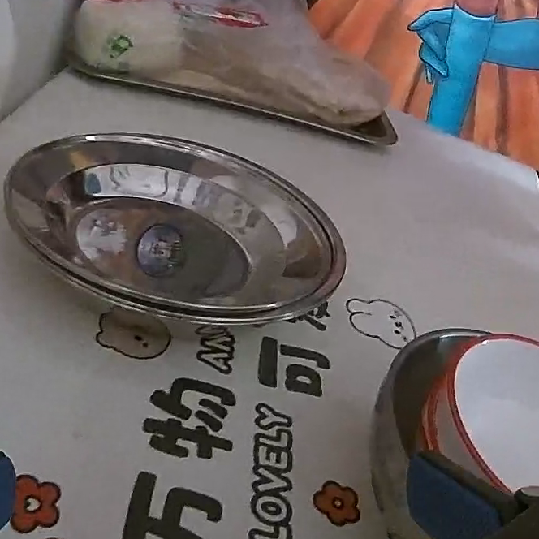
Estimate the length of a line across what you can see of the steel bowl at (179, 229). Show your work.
True span ≈ 16.1 cm
Edge pixels: (5, 192), (345, 263)
Span in pixels = √((345 - 5)² + (263 - 192)²) = 347 px
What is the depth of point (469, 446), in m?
0.167
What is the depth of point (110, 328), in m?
0.257
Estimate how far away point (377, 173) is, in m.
0.479
